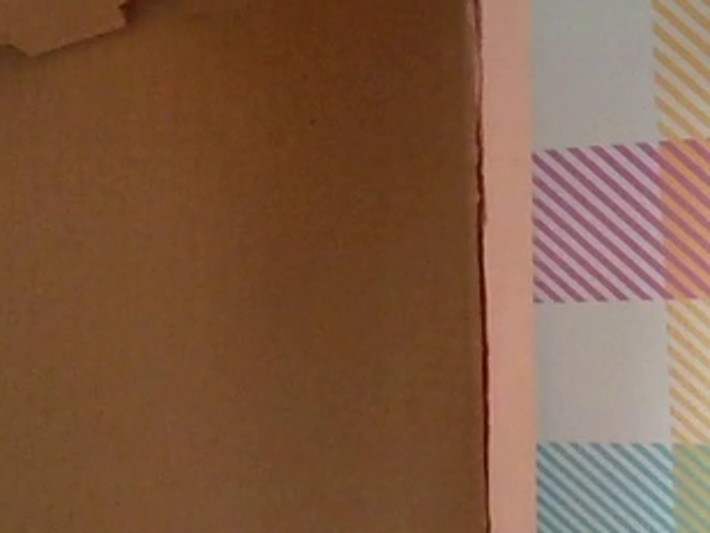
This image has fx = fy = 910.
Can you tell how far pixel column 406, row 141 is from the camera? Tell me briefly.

Maybe 5.8 inches.

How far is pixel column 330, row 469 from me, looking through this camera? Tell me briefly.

Pixel column 330, row 469 sits about 5.7 inches away.

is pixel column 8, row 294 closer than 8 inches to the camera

Yes

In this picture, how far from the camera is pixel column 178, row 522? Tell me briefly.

Estimated at 5.9 inches.

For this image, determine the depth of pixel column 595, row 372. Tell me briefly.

The depth is 20.3 inches.

